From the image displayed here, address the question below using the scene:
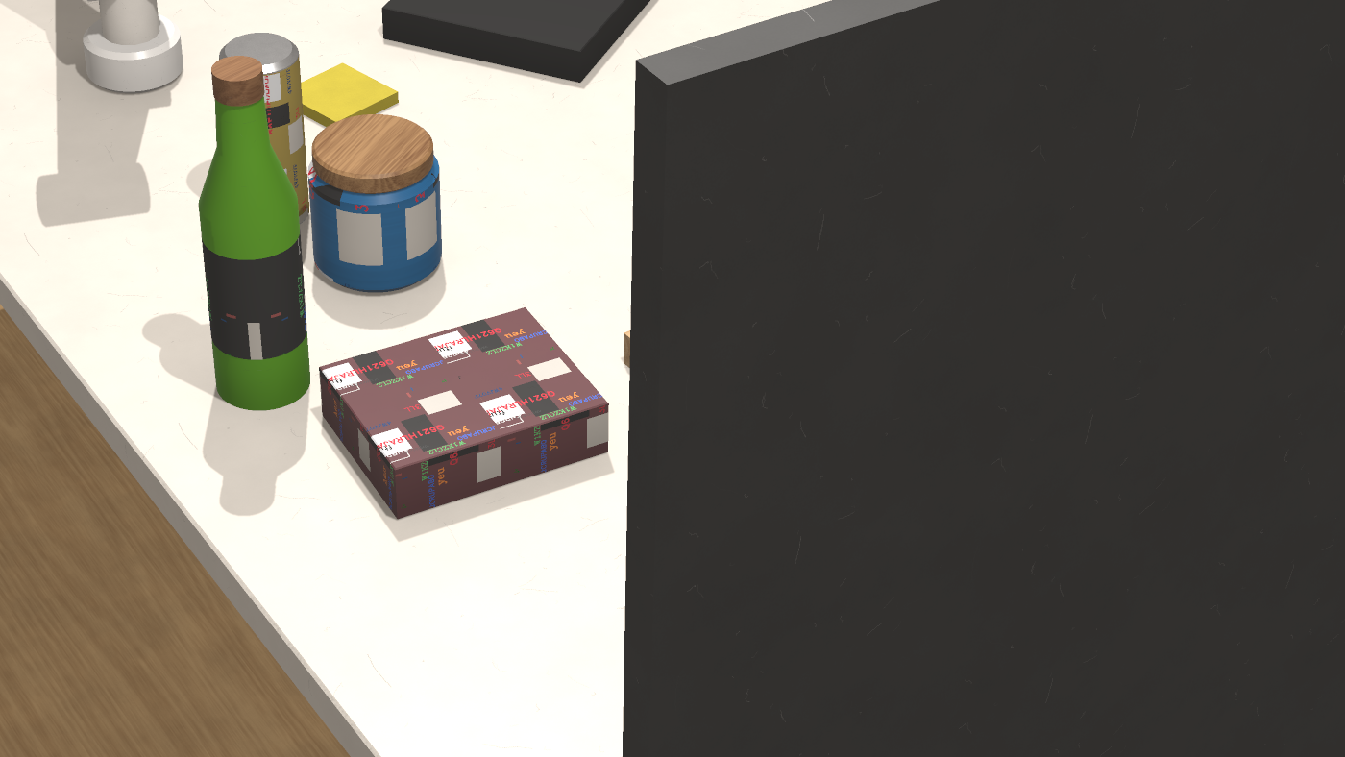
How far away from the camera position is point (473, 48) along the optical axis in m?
2.016

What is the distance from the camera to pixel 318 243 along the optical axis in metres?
1.760

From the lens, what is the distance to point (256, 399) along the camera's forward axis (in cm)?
165.3

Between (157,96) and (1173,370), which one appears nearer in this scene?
(1173,370)

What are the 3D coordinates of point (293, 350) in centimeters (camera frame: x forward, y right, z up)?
(164.5, -23.8, 1.8)

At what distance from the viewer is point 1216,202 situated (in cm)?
110.6

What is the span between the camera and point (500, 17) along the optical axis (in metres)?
2.018

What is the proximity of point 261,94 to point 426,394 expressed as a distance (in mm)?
209

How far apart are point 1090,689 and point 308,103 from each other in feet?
2.977

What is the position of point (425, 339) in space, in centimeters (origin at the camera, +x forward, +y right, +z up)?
(165.8, -15.6, 2.5)

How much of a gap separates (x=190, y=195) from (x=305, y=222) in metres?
0.091

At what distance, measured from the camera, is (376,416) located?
1593mm

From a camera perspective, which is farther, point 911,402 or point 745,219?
point 911,402

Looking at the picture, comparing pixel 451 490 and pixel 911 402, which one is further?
pixel 451 490

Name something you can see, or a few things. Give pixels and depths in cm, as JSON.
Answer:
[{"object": "bottle", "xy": [252, 251], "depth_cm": 158.7}, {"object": "tile", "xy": [344, 95], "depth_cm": 195.5}]

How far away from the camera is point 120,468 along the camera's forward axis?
2.596 meters

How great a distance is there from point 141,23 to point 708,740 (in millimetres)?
1029

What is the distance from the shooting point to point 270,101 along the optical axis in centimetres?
175.4
